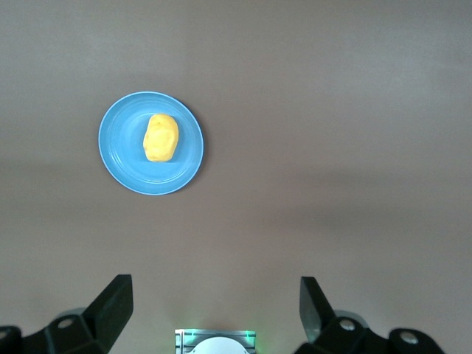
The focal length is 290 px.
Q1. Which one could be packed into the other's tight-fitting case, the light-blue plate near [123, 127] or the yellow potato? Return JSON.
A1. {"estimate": "the yellow potato"}

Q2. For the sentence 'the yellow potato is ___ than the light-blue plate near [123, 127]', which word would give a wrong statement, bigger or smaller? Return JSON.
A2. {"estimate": "bigger"}

